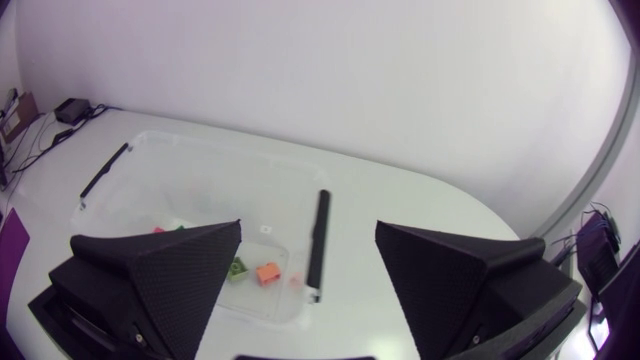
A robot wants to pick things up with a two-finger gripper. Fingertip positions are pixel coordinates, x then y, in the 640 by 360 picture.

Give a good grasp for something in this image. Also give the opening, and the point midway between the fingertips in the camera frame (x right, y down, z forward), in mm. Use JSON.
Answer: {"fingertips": [[290, 258], [331, 271]], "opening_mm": 41, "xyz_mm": [0, 92, 204]}

